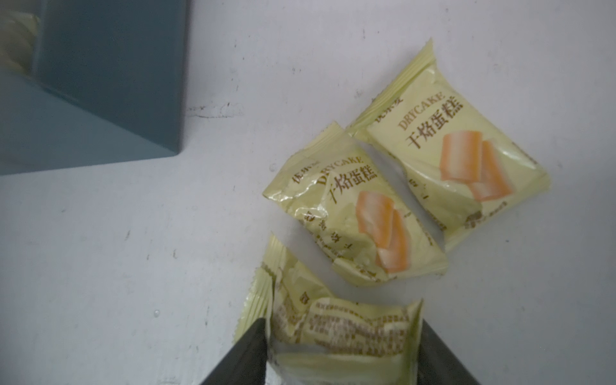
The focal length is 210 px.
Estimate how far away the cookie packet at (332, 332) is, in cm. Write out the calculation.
True size ≈ 6.4 cm
Opposite edges: (248, 295), (416, 370)
Size in pixels = sqrt((416 - 248)^2 + (370 - 295)^2) = 184 px
Distance from the camera = focal length * true size / size in pixels = 210 * 6.4 / 184 = 7.3 cm
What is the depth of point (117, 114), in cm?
9.9
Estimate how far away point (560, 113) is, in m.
0.106
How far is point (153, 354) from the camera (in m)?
0.111
